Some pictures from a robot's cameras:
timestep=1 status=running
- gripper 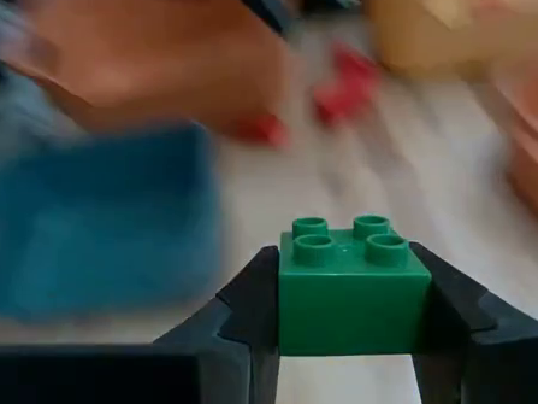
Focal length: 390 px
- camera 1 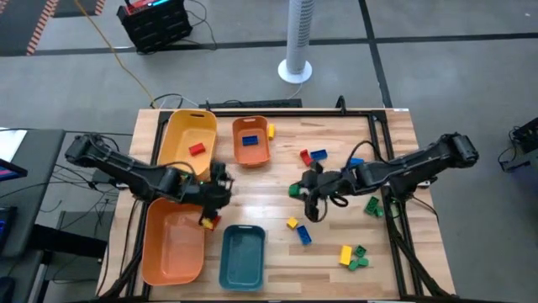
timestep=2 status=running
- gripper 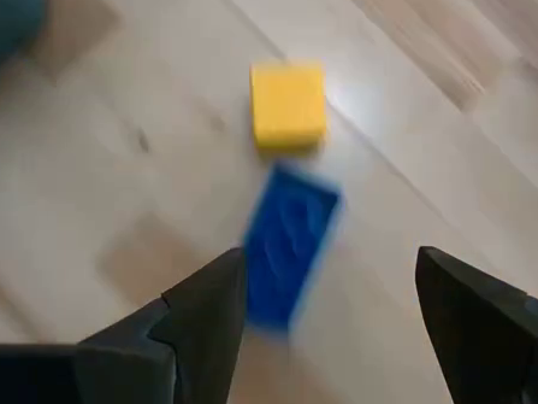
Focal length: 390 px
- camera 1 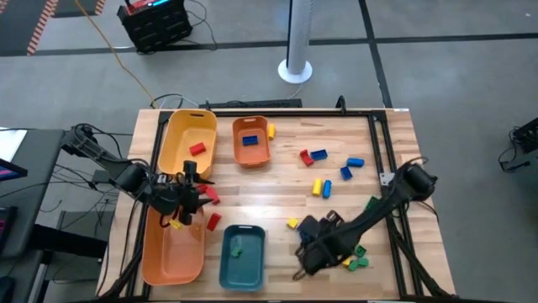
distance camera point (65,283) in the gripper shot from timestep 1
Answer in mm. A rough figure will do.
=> 347 millimetres.
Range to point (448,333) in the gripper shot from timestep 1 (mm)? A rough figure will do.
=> 68 millimetres.
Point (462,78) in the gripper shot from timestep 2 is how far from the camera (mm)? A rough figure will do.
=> 188 millimetres.
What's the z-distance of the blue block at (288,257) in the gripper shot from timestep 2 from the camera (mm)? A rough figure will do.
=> 162 millimetres.
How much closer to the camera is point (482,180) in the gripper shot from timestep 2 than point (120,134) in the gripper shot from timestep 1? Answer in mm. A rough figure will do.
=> 164 millimetres.
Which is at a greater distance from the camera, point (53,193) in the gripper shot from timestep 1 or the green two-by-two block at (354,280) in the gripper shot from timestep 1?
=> Point (53,193) in the gripper shot from timestep 1.
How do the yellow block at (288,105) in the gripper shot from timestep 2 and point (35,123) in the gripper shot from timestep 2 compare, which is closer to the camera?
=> The yellow block at (288,105) in the gripper shot from timestep 2.
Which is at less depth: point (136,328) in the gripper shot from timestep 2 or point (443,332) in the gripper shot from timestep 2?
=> Point (136,328) in the gripper shot from timestep 2.
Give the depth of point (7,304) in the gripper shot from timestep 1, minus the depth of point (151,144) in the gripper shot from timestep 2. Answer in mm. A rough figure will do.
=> 143 millimetres.
